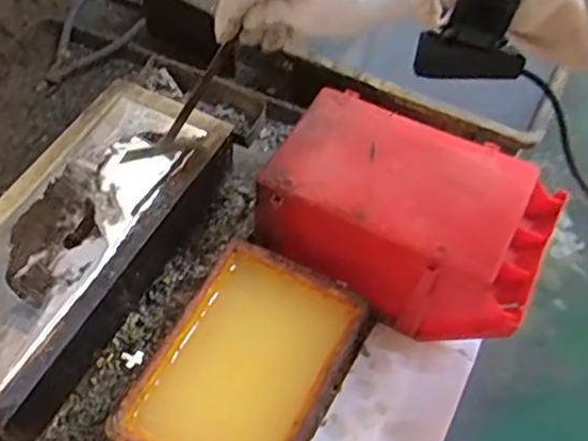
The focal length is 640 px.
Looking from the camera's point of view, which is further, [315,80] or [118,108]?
[315,80]

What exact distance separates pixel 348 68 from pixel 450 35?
0.862ft

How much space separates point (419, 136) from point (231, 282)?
0.684 feet

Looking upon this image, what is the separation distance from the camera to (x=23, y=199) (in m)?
0.551

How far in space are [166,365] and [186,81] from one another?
0.310 metres

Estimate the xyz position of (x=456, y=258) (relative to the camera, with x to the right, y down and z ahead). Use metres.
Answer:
(0.124, 0.029, 0.511)

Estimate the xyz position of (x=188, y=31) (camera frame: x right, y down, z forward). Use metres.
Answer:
(-0.131, -0.232, 0.783)

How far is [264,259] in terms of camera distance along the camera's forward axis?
0.555m

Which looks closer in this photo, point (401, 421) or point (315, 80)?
point (401, 421)

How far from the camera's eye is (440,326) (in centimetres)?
56.4

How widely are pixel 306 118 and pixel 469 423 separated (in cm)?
116.9

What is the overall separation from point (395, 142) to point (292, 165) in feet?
0.303

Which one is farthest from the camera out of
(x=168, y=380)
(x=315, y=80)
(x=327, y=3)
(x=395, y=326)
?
(x=315, y=80)

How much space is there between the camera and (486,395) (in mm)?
1534

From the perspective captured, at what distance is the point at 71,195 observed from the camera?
558mm

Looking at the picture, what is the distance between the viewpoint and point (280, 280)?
547 mm

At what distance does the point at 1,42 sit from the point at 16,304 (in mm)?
464

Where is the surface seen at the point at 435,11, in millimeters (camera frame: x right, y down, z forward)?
(88, -132, 418)

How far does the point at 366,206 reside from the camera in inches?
21.02

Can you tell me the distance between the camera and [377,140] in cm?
57.6

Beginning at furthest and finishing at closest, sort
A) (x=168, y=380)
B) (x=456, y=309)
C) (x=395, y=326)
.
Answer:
(x=395, y=326), (x=456, y=309), (x=168, y=380)

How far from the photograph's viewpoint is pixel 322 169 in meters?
0.557

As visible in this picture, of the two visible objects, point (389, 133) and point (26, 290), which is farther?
point (389, 133)
